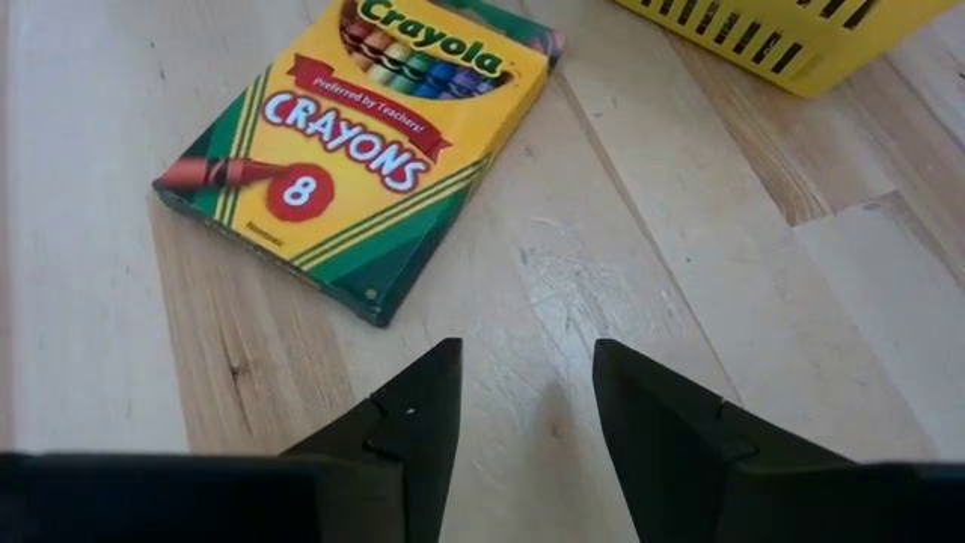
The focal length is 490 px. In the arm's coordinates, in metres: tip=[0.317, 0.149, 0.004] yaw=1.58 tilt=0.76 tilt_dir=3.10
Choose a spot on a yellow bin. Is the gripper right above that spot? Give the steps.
Yellow bin: at (802, 42)
Where the gripper would land: (519, 374)
Error right in the image ≈ 0.087 m
Error up in the image ≈ 0.099 m
Image right, in the arm's axes = (cos(yaw), sin(yaw)) = (cos(1.58), sin(1.58)) = (-0.009, 1.000)
Image up, in the arm's axes = (-sin(yaw), cos(yaw)) = (-1.000, -0.009)
Move = error right × image right + error up × image up = 0.087 × (-0.009, 1.000) + 0.099 × (-1.000, -0.009) = (-0.100, 0.086) m
New position = tip + move = (0.317, 0.149) + (-0.100, 0.086) = (0.217, 0.235) m
Length of the move = √((-0.100)² + 0.086²) = 0.132 m
Lined up (within 0.02 m)? 0.132 ≥ 0.02, so no
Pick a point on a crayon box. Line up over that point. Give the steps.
Crayon box: at (333, 171)
Where the gripper would land: (519, 374)
Error right in the image ≈ -0.053 m
Error up in the image ≈ 0.052 m
Image right, in the arm's axes = (cos(yaw), sin(yaw)) = (cos(1.58), sin(1.58)) = (-0.009, 1.000)
Image up, in the arm's axes = (-sin(yaw), cos(yaw)) = (-1.000, -0.009)
Move = error right × image right + error up × image up = -0.053 × (-0.009, 1.000) + 0.052 × (-1.000, -0.009) = (-0.052, -0.053) m
New position = tip + move = (0.317, 0.149) + (-0.052, -0.053) = (0.265, 0.096) m
Length of the move = √((-0.052)² + (-0.053)²) = 0.074 m
Lined up to begin with (within 0.02 m)? 0.074 ≥ 0.02, so no
